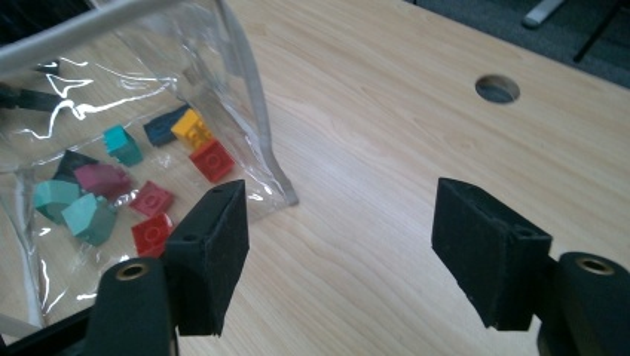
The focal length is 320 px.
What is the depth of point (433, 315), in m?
0.255
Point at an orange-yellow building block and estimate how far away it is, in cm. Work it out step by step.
Location: (190, 131)
Edges: (182, 142), (202, 122)
Span in the image = sqrt((202 - 182)^2 + (142 - 122)^2) = 28 px
Actual span: about 2.9 cm
Depth = focal length * actual span / span in the image = 320 * 2.9 / 28 = 33.1 cm
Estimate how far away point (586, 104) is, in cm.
35.3
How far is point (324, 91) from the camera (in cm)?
39.0
